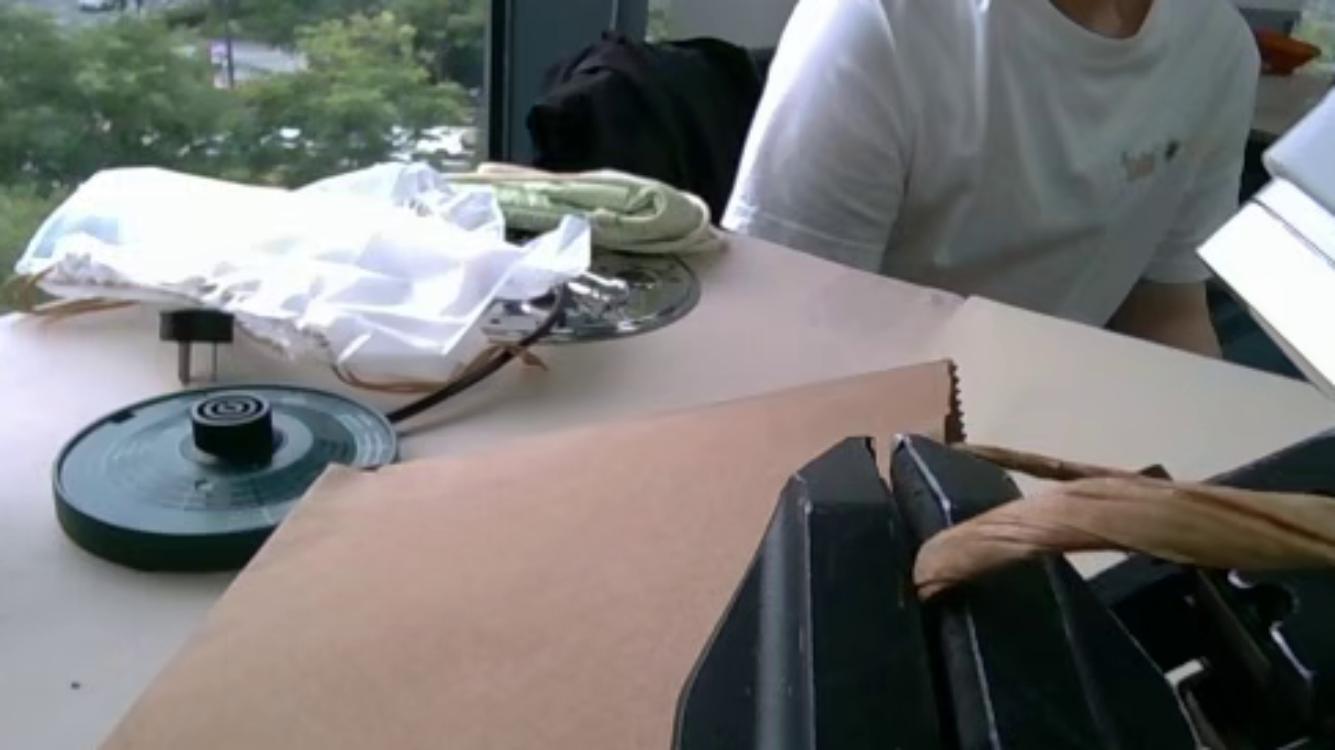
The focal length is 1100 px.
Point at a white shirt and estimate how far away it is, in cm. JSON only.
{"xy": [960, 141], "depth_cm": 83.0}
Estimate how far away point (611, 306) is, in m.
0.616
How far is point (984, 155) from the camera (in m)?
0.834
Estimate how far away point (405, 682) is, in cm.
17.5
